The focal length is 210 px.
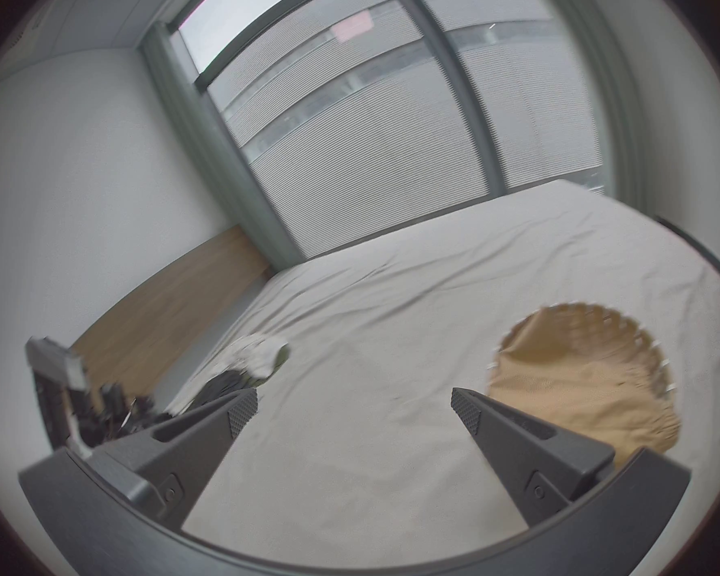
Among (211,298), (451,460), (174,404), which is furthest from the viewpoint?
(211,298)

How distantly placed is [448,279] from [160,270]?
4.294 feet

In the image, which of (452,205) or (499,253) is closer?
(499,253)

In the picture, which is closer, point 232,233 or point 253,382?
point 253,382

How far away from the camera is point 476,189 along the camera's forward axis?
1.053 meters

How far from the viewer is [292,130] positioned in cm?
106.2

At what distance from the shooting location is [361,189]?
1.204 meters

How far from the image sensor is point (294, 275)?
4.188 ft

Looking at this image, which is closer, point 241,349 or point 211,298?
point 241,349

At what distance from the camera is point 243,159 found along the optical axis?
119.1 centimetres

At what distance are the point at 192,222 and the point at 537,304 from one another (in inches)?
66.74

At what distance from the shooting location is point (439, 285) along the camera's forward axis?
1.878 feet

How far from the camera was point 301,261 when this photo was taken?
148.2 cm

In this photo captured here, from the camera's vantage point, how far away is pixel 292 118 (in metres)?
1.017

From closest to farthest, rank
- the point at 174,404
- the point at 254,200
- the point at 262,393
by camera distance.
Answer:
the point at 262,393
the point at 174,404
the point at 254,200

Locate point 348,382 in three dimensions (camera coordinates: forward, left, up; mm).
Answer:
(446, 26, -211)

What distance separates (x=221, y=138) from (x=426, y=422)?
1.700 m

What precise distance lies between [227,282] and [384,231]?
1041mm

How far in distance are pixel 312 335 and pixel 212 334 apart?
78.4 centimetres

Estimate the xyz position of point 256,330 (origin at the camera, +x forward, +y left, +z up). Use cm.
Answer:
(86.4, 45.9, -19.2)

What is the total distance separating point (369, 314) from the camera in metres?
0.611

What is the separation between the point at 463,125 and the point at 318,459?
4.821ft

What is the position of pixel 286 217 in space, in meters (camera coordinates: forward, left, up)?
(1.411, 0.530, 0.507)
